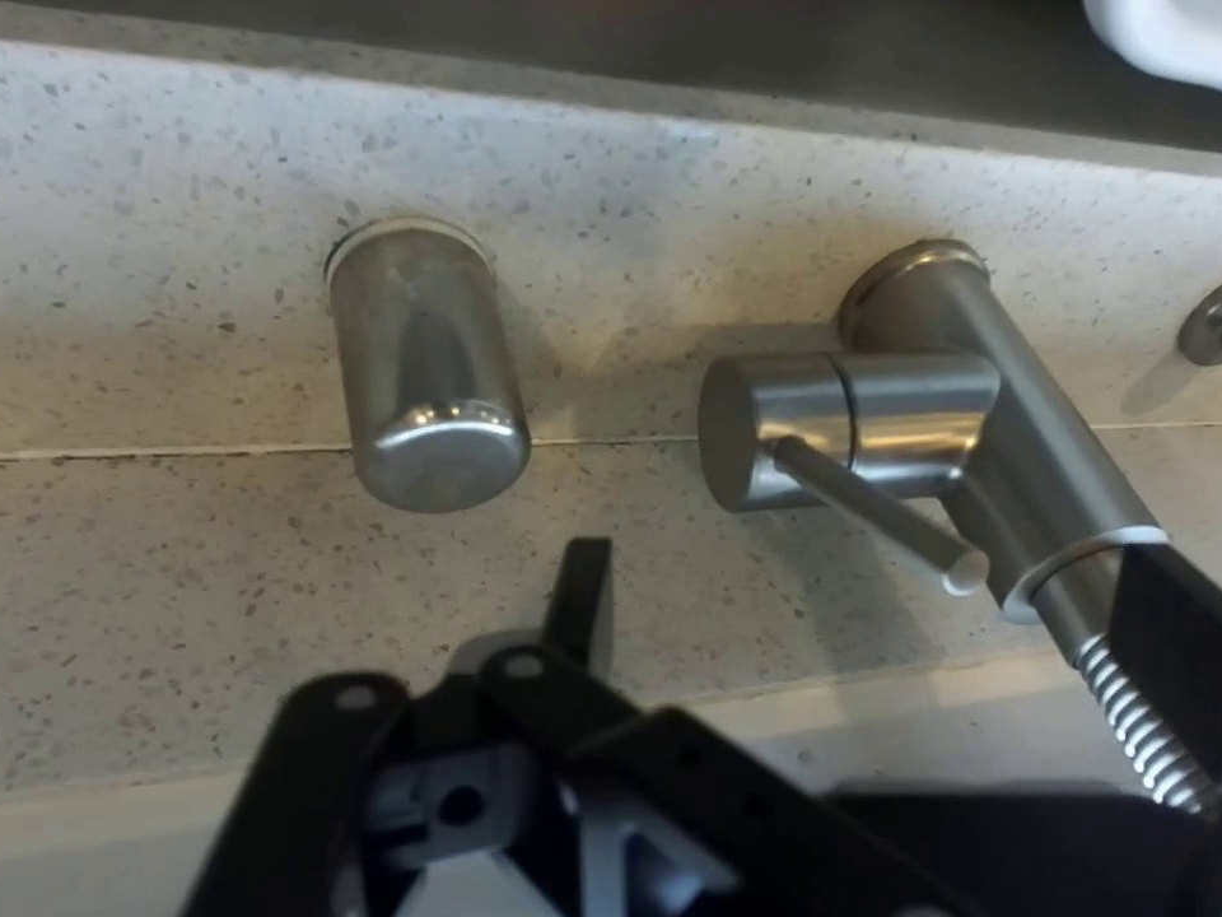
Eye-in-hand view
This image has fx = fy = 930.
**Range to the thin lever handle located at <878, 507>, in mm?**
207 millimetres

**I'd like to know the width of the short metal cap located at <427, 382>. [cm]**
4.1 centimetres

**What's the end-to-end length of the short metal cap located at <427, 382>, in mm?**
79 millimetres

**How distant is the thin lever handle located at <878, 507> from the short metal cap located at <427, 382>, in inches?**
4.3 inches

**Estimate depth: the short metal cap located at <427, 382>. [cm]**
22.0 centimetres

